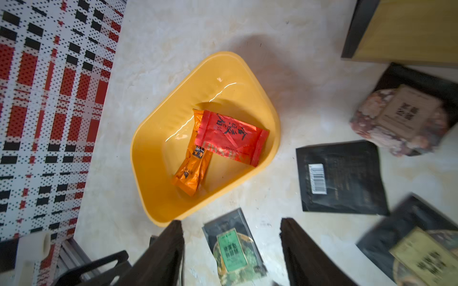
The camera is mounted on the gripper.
Question: Needed: the hand-frame displacement taking the fingertips to the shallow yellow plastic tub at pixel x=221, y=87.
a) 15 millimeters left, 41 millimeters up and 222 millimeters forward
b) 15 millimeters left, 41 millimeters down and 222 millimeters forward
Answer: a

Question: camera to the red bag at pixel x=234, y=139 distance pls
a) 139 millimeters
b) 47 millimeters
c) 81 millimeters
d) 239 millimeters
Answer: d

Question: I need to center on the black barcode-labelled sachet at pixel x=315, y=168. Shift left or right?
a) left
b) right
Answer: b

Question: Is the red bag on the gripper's line, within 30 millimeters?
a) Yes
b) No
Answer: a

Question: how much further does the gripper need to advance to be level with the black barcode-labelled sachet at pixel x=315, y=168
a) 113 millimeters
b) 52 millimeters
Answer: a

